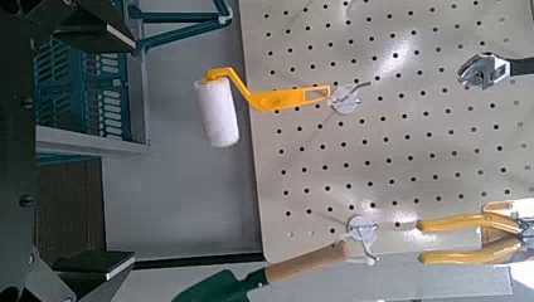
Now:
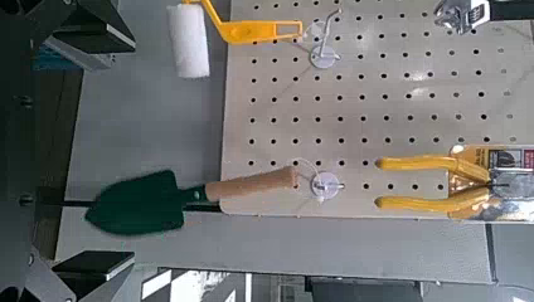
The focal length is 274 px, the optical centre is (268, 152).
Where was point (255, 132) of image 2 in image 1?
[287, 183]
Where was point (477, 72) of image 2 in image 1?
[492, 105]
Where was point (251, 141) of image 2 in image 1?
[285, 192]
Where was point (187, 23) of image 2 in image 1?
[215, 98]
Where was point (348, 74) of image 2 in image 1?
[370, 118]
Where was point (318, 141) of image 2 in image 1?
[348, 186]
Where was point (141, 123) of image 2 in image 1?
[170, 179]
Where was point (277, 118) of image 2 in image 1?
[307, 168]
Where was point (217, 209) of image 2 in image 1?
[261, 258]
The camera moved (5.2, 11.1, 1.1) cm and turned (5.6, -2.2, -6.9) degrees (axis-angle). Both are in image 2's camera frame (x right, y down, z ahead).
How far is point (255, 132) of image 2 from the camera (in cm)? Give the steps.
In image 1: (287, 183)
Lens distortion: small
Corrected for the turn = (287, 183) rotated by (-5.6, 2.2, 6.9) degrees = (292, 213)
Parallax in y = 213 - 132 = 81 px
Pixels from centre = 213 - 152 = 61 px
Depth = (focal length × move down - pixels from centre × move ahead) / parallax = (274 × 11.1 - 61 × 1.1) / 81 = (3041.4 - 67.1) / 81 = 2974.3 / 81 = 36.7 cm
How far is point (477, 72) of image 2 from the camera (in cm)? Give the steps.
In image 1: (492, 105)
Lens distortion: small
Corrected for the turn = (492, 105) rotated by (-5.6, 2.2, 6.9) degrees = (511, 159)
Parallax in y = 159 - 72 = 87 px
Pixels from centre = 159 - 152 = 7 px
Depth = (focal length × move down - pixels from centre × move ahead) / parallax = (274 × 11.1 - 7 × 1.1) / 87 = (3041.4 - 7.7) / 87 = 3033.7 / 87 = 34.9 cm
